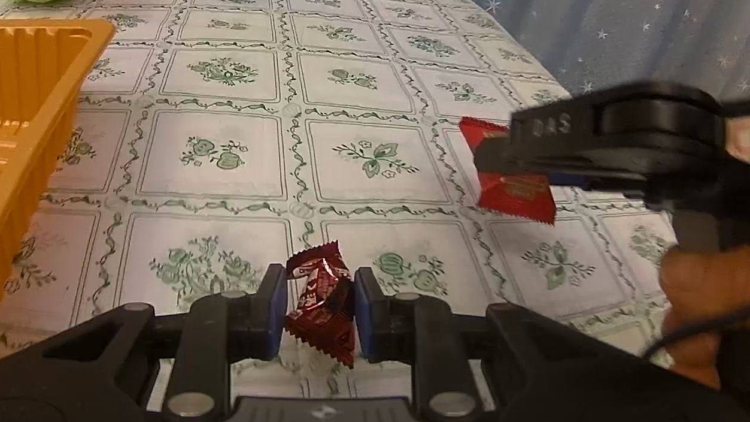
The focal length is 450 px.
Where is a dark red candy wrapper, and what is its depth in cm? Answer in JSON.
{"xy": [322, 317], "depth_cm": 13.5}
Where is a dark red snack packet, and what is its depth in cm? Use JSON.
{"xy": [525, 195], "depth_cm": 21.8}
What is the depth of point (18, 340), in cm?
14.8
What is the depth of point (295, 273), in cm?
14.4
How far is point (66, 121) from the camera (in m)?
0.21
